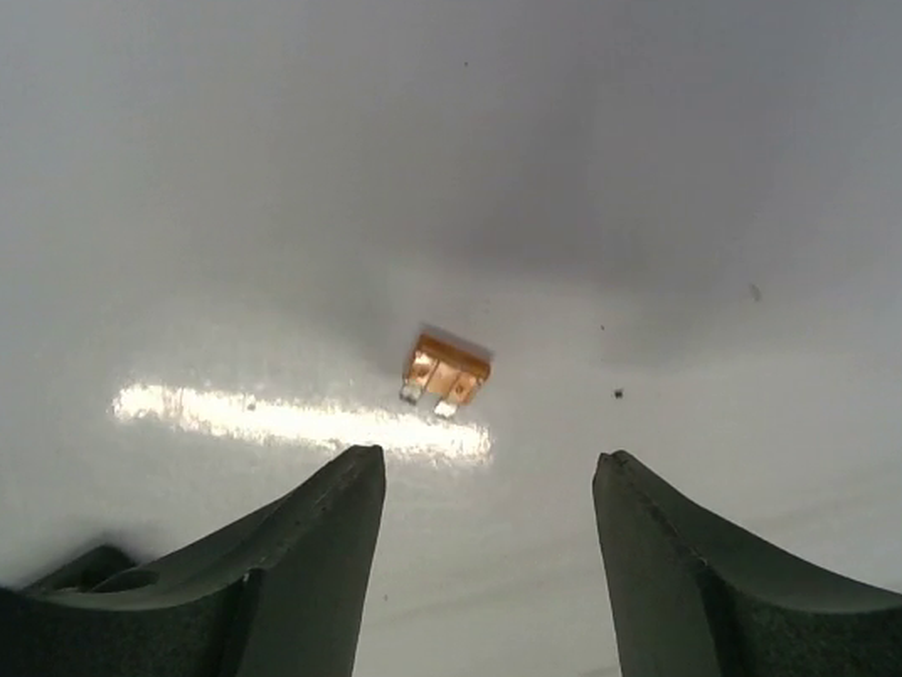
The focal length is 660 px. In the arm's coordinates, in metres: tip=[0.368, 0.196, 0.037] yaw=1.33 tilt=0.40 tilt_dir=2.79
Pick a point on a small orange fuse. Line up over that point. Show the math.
Small orange fuse: pixel (441, 369)
Where the gripper would land: (475, 411)
Error right in the image: about -0.008 m
Error up in the image: about 0.013 m
Image right, in the arm's axes = (cos(yaw), sin(yaw)) = (cos(1.33), sin(1.33)) = (0.238, 0.971)
Image up, in the arm's axes = (-sin(yaw), cos(yaw)) = (-0.971, 0.238)
Move = error right * image right + error up * image up = -0.008 * (0.238, 0.971) + 0.013 * (-0.971, 0.238) = (-0.015, -0.005) m
Target = tip + move = (0.368, 0.196) + (-0.015, -0.005) = (0.353, 0.191) m
Distance to move = sqrt((-0.015)^2 + (-0.005)^2) = 0.016 m
Already lined up (within 0.02 m)? 0.016 < 0.02, so yes
